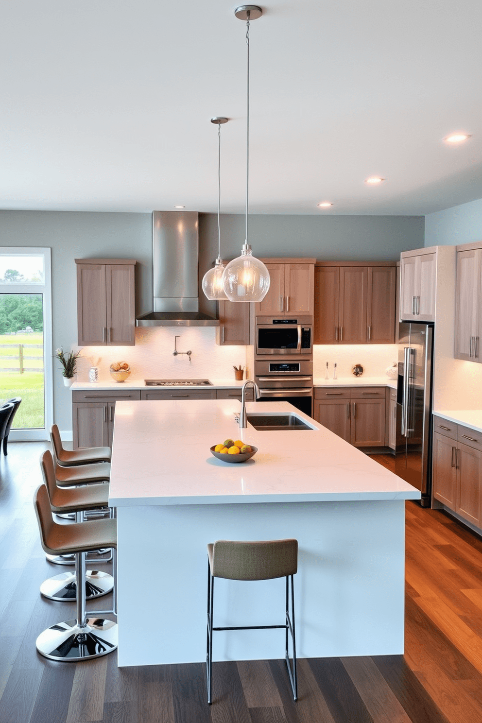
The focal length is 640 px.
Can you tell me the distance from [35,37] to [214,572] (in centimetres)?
242

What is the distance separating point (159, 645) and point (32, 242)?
570 centimetres

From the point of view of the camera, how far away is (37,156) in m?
4.90

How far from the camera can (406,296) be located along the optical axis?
20.4 ft

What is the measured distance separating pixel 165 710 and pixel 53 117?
3.31 m

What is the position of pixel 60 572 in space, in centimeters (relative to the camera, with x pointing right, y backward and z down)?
(-120, -426, 140)

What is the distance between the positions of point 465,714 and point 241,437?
79.5 inches

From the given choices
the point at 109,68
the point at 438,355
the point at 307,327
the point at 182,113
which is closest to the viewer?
the point at 109,68

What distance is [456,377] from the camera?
5.68m

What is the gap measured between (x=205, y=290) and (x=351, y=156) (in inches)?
63.0

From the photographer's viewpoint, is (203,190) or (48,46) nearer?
(48,46)

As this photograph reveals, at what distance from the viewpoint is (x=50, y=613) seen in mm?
3682

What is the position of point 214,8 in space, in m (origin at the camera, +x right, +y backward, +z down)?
(-0.10, -2.48, -1.37)

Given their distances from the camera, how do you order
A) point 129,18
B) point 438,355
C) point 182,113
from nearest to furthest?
point 129,18, point 182,113, point 438,355

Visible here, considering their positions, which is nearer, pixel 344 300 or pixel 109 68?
pixel 109 68

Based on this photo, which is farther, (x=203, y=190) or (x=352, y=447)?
(x=203, y=190)

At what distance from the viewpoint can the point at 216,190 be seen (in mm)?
6246

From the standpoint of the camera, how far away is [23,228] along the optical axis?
7613 mm

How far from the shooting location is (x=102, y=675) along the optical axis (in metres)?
3.06

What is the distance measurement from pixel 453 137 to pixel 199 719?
373 cm

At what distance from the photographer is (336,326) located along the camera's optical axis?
25.3 feet

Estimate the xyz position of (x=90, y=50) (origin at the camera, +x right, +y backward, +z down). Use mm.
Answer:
(-678, -2887, -1400)

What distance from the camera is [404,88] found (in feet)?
10.9
